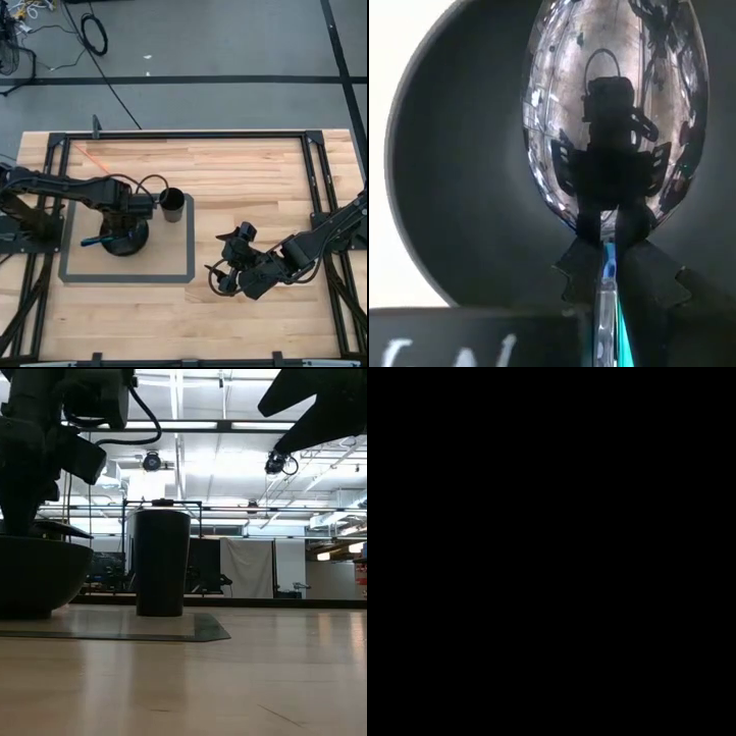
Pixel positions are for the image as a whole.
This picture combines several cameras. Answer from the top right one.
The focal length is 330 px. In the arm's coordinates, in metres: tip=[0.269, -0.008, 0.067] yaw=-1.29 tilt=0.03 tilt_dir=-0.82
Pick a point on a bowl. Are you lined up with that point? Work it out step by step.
Bowl: pixel (445, 153)
Spot straight below the gripper: (594, 172)
Gap right in the image ~ -0.059 m
Gap up in the image ~ 0.025 m
Image right, in the arm's axes = (cos(yaw), sin(yaw)) = (cos(-1.29), sin(-1.29)) = (0.277, -0.961)
Image up, in the arm's axes = (-sin(yaw), cos(yaw)) = (0.961, 0.277)
Move = gap right * image right + gap up * image up = -0.059 * (0.277, -0.961) + 0.025 * (0.961, 0.277) = (0.008, 0.064) m
New position = tip + move = (0.269, -0.008) + (0.008, 0.064) = (0.277, 0.056) m
Length of the move = sqrt(0.008**2 + 0.064**2) = 0.064 m
Lined up (within 0.02 m)? 0.064 >= 0.02, so no
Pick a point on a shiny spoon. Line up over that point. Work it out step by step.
Shiny spoon: pixel (613, 93)
Spot straight below the gripper: (594, 172)
Gap right in the image ~ -0.002 m
Gap up in the image ~ 0.048 m
Image right, in the arm's axes = (cos(yaw), sin(yaw)) = (cos(-1.29), sin(-1.29)) = (0.277, -0.961)
Image up, in the arm's axes = (-sin(yaw), cos(yaw)) = (0.961, 0.277)
Move = gap right * image right + gap up * image up = -0.002 * (0.277, -0.961) + 0.048 * (0.961, 0.277) = (0.046, 0.015) m
New position = tip + move = (0.269, -0.008) + (0.046, 0.015) = (0.315, 0.007) m
Length of the move = sqrt(0.046**2 + 0.015**2) = 0.048 m
Already lined up (within 0.02 m)? 0.048 >= 0.02, so no
